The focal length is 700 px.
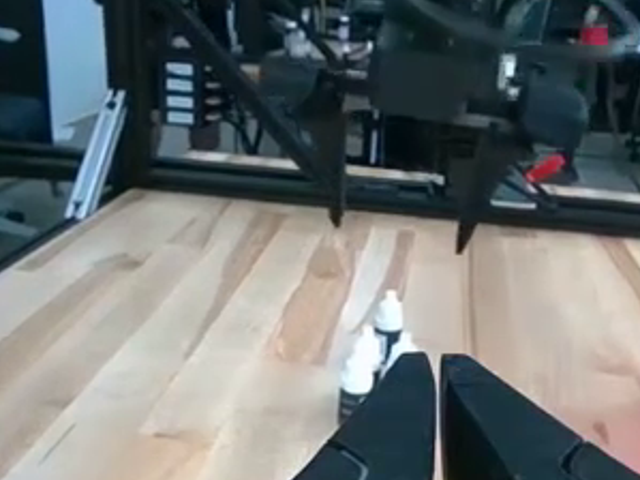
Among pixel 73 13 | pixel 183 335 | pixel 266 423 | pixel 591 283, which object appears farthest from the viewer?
pixel 73 13

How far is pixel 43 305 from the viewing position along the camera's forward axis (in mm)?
519

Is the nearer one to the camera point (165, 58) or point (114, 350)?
point (114, 350)

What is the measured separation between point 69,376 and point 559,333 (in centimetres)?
33.9

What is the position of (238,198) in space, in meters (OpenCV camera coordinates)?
(-0.088, -0.045, 0.787)

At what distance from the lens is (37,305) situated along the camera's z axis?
519 millimetres

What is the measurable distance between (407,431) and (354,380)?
310 mm

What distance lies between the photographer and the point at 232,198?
30.95 inches

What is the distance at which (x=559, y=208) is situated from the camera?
29.42 inches

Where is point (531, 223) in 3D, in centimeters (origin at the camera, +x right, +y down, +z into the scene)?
(22.8, -1.7, 73.4)

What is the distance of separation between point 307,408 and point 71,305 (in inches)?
8.36

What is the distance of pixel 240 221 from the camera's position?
0.715 metres

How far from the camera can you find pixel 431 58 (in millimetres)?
328

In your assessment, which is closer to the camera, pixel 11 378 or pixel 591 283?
pixel 11 378

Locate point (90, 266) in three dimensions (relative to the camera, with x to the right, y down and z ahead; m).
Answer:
(-0.187, 0.023, 0.592)

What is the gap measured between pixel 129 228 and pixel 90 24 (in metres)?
2.808

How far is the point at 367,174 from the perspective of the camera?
82.3 cm

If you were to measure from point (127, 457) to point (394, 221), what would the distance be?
0.436 metres

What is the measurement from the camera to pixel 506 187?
2.571ft

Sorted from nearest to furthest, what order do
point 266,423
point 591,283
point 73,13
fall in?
point 266,423 < point 591,283 < point 73,13

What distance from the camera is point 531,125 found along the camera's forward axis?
0.370m

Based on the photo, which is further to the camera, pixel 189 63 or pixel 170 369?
pixel 189 63

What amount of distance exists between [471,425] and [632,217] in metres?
0.725
